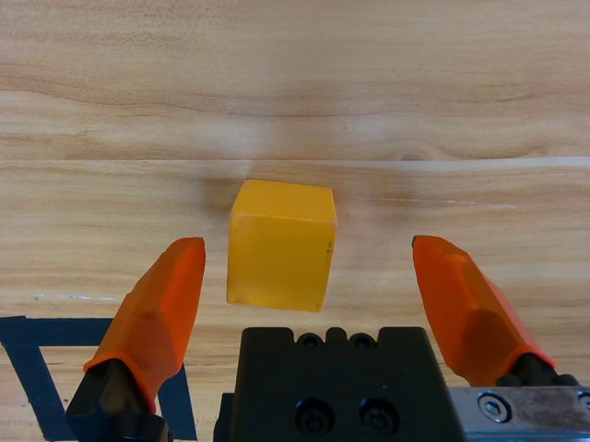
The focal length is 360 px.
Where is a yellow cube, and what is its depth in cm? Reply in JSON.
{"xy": [279, 244], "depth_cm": 13.1}
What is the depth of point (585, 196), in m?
0.163
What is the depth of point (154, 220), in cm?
17.0
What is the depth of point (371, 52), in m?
0.138
